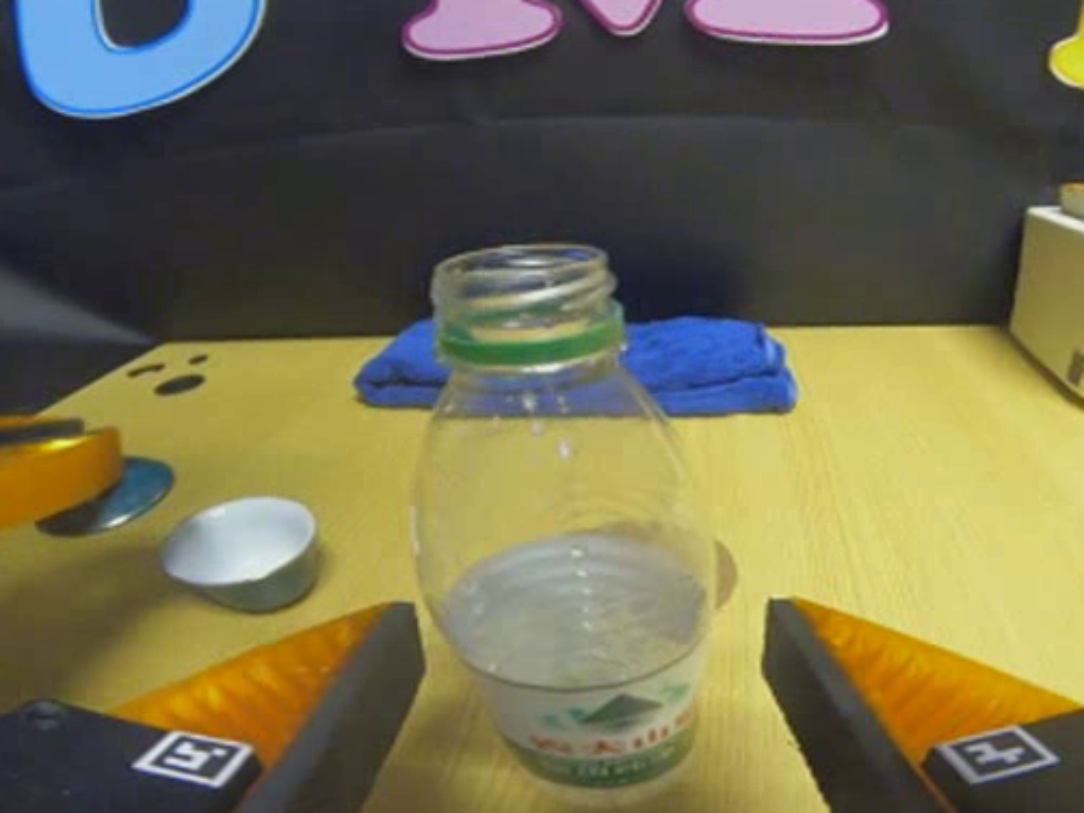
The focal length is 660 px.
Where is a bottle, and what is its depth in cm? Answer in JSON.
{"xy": [563, 548], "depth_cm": 12.9}
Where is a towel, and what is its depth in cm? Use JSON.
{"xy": [708, 364], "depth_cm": 51.4}
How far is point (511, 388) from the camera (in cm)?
12.5
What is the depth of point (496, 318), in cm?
11.9
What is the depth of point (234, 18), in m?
0.399
